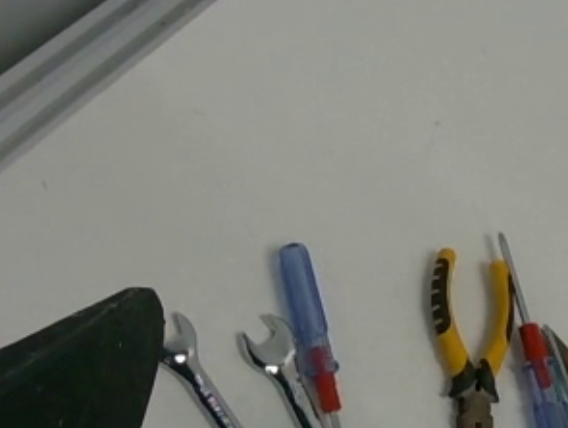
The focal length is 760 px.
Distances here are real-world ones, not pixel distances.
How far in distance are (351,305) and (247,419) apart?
0.095 meters

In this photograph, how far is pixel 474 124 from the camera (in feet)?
1.823

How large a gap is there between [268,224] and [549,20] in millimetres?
334

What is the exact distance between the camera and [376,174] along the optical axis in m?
0.514

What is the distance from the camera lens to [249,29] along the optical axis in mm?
544

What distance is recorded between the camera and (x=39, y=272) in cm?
43.3

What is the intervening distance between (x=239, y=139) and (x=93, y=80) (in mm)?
106

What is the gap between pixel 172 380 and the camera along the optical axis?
0.422m

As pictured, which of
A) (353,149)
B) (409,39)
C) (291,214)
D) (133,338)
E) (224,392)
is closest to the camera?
(133,338)

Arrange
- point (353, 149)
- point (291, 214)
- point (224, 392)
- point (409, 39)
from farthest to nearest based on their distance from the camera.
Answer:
1. point (409, 39)
2. point (353, 149)
3. point (291, 214)
4. point (224, 392)

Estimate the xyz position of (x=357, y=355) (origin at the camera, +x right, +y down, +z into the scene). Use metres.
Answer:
(0.045, 0.085, 0.451)

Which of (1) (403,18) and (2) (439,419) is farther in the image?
(1) (403,18)

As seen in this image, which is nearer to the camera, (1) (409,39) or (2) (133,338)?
(2) (133,338)

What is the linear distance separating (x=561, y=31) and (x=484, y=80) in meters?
0.110

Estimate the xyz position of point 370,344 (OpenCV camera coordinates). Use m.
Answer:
(0.053, 0.079, 0.457)

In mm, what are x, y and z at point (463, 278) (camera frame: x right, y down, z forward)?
(120, 43, 493)

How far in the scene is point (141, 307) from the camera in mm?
147

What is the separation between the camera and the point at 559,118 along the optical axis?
0.581 metres

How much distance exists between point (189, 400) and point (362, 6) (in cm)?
32.7

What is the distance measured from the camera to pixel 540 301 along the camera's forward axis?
1.637 feet

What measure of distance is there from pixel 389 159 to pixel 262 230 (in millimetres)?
110

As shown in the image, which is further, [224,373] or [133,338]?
[224,373]

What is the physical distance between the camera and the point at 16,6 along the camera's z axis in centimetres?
59.2
